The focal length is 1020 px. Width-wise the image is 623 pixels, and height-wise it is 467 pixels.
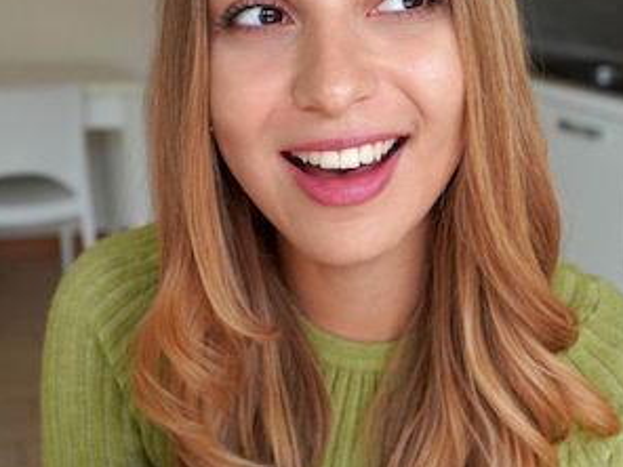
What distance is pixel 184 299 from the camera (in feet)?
2.67

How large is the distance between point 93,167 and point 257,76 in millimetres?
3804

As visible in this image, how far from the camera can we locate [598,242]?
2.70 m

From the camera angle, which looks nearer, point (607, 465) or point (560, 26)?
point (607, 465)

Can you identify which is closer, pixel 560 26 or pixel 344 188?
pixel 344 188

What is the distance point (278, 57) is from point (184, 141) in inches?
4.0

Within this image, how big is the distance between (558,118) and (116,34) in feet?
7.35

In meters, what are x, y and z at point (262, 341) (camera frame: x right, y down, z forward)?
(-0.04, 0.09, 0.83)

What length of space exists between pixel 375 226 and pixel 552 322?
176mm

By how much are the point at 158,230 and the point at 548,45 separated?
336cm

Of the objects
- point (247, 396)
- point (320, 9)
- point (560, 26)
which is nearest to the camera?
point (320, 9)

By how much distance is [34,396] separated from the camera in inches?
115

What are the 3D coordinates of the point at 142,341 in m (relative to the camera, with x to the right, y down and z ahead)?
(-0.14, 0.09, 0.82)

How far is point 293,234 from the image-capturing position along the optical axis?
75 centimetres

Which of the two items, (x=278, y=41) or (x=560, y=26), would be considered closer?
(x=278, y=41)

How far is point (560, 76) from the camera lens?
310cm

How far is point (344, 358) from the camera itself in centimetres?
87

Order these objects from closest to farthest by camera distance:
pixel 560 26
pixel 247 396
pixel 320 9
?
pixel 320 9 < pixel 247 396 < pixel 560 26

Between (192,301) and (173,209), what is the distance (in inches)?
3.0

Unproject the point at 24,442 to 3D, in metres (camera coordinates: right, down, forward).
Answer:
(-0.75, 0.55, 2.64)

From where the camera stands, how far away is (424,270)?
2.86ft

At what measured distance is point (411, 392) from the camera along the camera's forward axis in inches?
33.0

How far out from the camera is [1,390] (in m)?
2.98
